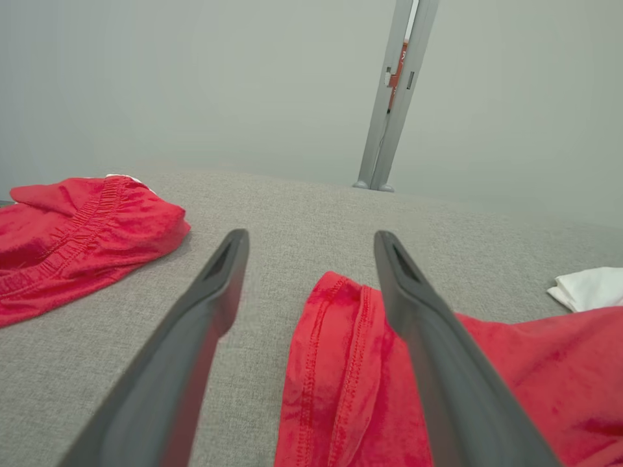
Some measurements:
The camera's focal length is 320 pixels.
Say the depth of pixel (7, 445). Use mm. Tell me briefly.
Looks like 150 mm.
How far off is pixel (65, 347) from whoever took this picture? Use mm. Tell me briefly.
Looks like 195 mm.
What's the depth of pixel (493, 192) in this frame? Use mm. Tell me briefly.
Depth: 792 mm.
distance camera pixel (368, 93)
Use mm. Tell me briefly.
Maybe 663 mm.
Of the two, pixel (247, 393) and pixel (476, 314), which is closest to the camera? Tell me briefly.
Pixel (247, 393) is nearer the lens.
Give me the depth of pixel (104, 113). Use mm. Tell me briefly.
Maybe 671 mm.
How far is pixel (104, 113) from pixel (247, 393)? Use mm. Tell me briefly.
Roughly 736 mm in a straight line.
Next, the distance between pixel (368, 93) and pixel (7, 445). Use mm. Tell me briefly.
~711 mm
